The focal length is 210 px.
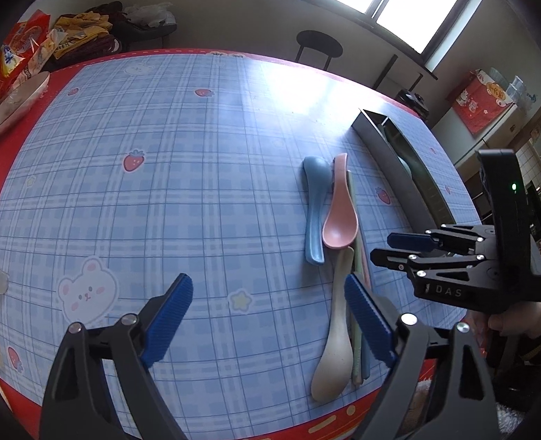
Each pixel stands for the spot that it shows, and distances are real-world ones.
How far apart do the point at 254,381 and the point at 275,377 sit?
0.018 meters

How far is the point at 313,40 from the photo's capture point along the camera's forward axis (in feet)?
2.558

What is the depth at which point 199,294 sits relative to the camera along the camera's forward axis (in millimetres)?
156

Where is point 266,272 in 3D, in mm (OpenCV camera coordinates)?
(-3, 45, 182)

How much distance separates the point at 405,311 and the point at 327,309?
0.116 meters

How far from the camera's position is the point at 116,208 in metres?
0.163

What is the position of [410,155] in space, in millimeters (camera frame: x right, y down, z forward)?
(261, -120, 324)

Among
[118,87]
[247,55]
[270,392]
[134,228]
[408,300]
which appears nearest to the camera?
[270,392]

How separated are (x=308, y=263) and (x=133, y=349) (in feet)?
0.558

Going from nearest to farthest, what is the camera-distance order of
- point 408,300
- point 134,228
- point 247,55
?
point 134,228 → point 408,300 → point 247,55

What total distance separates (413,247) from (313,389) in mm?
171

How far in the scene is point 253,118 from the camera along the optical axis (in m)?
0.274

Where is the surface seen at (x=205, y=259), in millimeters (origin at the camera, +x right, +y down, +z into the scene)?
(-54, 33, 171)

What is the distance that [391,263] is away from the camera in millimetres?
165

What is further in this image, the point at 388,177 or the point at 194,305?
the point at 388,177

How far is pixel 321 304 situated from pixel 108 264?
7.59 inches

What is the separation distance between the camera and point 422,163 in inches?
12.00

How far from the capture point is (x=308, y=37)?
0.769 m

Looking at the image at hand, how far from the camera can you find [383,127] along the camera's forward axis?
0.365 metres

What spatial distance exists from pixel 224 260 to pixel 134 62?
0.445 m

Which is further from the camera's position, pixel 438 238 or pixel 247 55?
pixel 247 55

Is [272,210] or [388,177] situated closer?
[272,210]

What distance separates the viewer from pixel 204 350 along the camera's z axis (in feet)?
0.448
